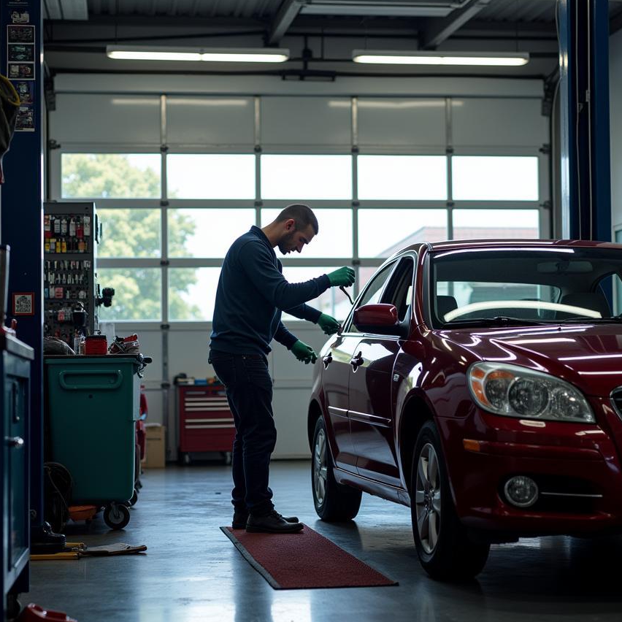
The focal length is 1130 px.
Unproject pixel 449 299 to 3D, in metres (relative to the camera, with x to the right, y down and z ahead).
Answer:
(0.63, -0.05, 5.13)

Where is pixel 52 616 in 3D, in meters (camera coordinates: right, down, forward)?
(-0.89, 1.05, 3.87)

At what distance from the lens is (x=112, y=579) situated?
4943 millimetres

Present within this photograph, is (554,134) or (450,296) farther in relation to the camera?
(554,134)

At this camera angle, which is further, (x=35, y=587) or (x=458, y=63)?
(x=458, y=63)

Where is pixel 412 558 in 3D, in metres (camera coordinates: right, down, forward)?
(0.49, 1.19, 5.41)

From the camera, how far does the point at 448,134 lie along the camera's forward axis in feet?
48.5

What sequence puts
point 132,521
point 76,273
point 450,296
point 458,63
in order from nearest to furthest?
point 450,296 → point 132,521 → point 76,273 → point 458,63

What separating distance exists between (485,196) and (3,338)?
476 inches

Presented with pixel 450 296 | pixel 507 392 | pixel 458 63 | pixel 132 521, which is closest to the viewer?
pixel 507 392

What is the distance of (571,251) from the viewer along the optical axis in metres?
5.40

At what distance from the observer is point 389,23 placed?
1484 cm

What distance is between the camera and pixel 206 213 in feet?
47.0

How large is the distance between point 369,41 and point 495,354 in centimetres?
1120

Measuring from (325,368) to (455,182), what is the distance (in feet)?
28.4

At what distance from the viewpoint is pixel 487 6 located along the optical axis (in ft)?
46.5

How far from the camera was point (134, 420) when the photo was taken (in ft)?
23.1

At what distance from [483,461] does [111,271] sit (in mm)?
10494

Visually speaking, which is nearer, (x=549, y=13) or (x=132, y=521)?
(x=132, y=521)

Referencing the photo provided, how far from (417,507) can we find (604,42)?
181 inches

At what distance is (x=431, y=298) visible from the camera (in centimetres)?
509

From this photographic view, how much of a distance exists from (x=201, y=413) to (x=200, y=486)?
330 centimetres

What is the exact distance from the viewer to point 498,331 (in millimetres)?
4659
